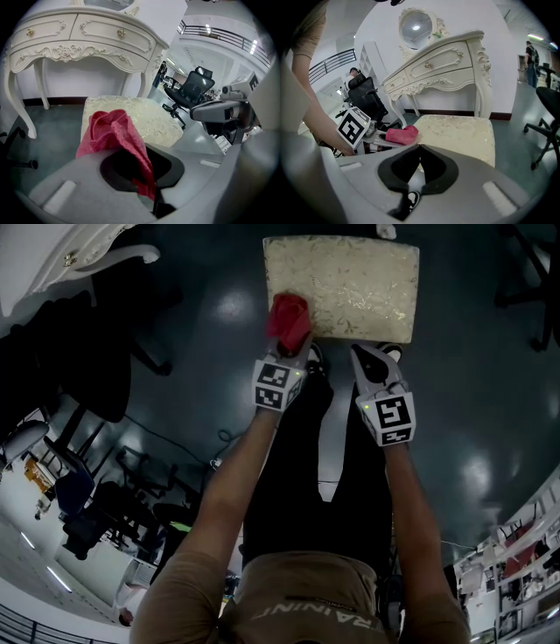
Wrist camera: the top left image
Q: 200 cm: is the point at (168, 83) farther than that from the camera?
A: yes
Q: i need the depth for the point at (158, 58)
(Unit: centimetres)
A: 33.9
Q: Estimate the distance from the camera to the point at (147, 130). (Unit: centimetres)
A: 17.0
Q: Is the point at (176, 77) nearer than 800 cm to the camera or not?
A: yes
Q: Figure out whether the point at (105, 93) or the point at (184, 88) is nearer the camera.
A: point at (105, 93)
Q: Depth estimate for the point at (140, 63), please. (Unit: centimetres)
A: 30.7
